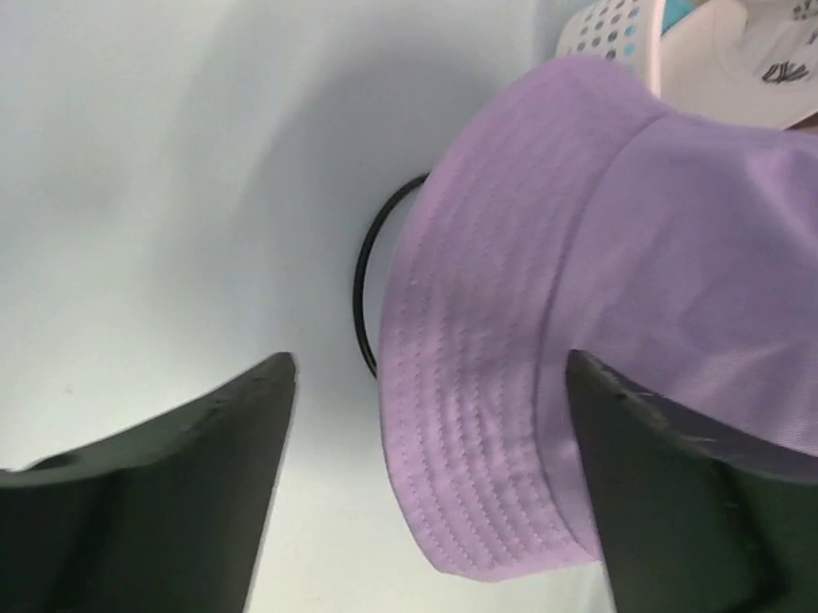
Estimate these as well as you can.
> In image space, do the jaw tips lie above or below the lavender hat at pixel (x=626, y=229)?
below
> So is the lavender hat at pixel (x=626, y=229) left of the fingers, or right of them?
right
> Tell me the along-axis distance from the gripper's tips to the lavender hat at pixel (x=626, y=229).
3.2 cm
